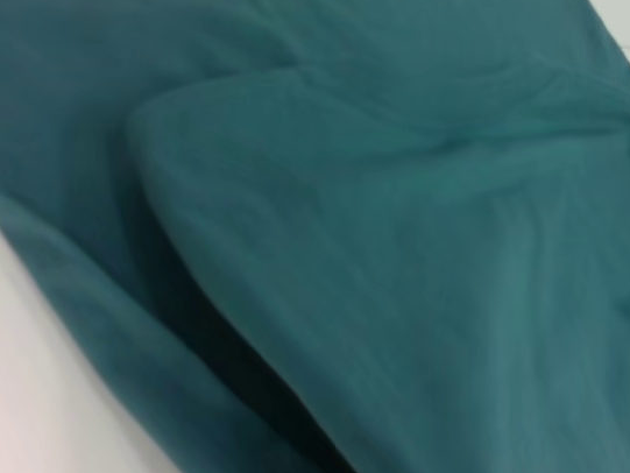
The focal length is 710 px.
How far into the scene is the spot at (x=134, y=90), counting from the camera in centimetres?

Estimated at 30.5cm.

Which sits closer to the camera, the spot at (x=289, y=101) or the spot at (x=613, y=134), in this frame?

the spot at (x=289, y=101)

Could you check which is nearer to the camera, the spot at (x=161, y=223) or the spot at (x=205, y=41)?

The spot at (x=161, y=223) is nearer.

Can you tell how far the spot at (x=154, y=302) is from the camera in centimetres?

It's about 25.9cm away.

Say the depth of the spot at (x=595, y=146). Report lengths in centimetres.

Close to 47.7cm.

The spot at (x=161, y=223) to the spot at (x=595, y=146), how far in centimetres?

About 32.3cm.

